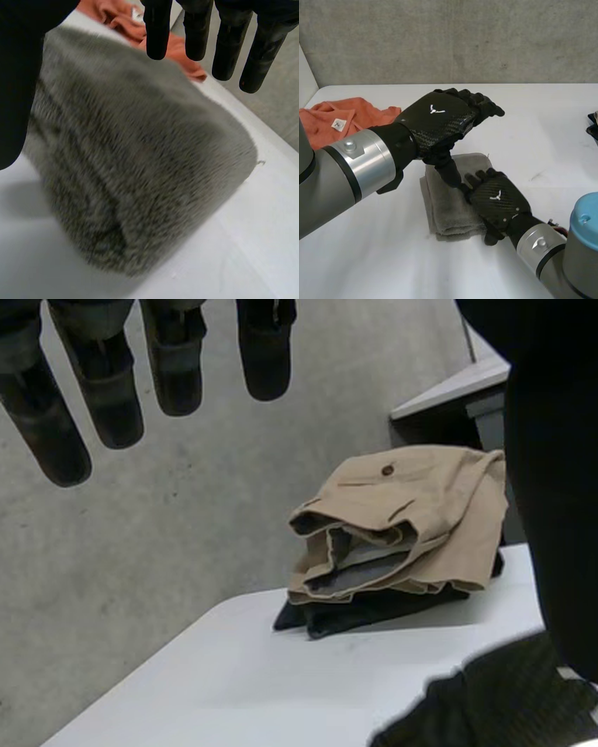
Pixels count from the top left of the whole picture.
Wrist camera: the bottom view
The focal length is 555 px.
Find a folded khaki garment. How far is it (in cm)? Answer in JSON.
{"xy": [408, 517], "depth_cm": 55.1}
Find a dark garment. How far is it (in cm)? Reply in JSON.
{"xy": [357, 612], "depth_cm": 66.2}
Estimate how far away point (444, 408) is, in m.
1.751
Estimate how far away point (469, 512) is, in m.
0.585
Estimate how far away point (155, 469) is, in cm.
94.0
